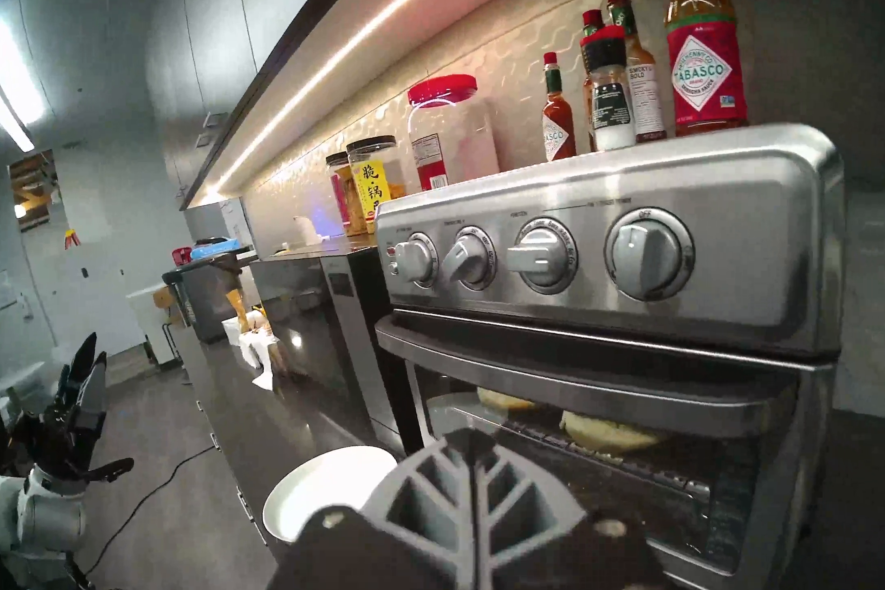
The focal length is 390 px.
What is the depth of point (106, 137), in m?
3.821
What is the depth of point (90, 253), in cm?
404.0
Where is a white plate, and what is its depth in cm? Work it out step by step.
Pixel: (343, 474)
Edge pixels: (263, 519), (392, 455)
Size in the image = sqrt((392 - 263)**2 + (519 - 455)**2) = 144 px
True size ~ 18.8 cm
Depth = focal length * true size / size in the image = 390 * 18.8 / 144 = 50.9 cm
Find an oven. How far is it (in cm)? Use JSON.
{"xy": [624, 312], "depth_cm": 22.6}
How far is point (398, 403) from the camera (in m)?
0.516
